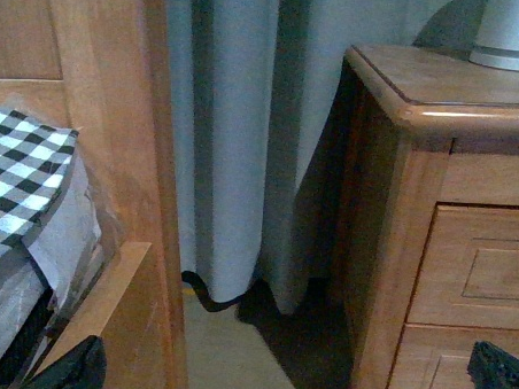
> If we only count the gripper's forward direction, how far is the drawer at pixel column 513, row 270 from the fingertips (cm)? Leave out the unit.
31.5
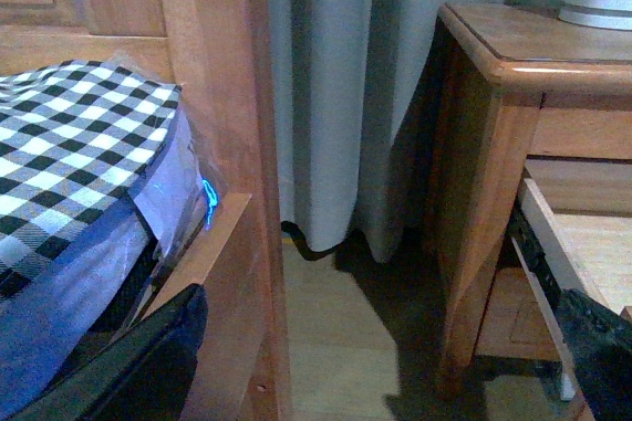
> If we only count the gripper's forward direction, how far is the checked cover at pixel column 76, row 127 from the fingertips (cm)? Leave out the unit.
17.3
